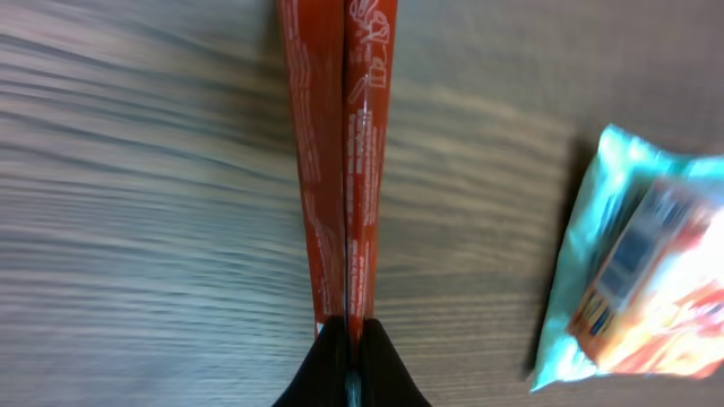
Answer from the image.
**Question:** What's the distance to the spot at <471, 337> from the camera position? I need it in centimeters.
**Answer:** Its depth is about 17.7 centimeters.

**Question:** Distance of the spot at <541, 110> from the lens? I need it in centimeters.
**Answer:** Maybe 14.5 centimeters.

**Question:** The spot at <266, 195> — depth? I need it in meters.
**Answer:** 0.134 meters, roughly.

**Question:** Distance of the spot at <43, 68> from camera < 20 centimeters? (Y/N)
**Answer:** Y

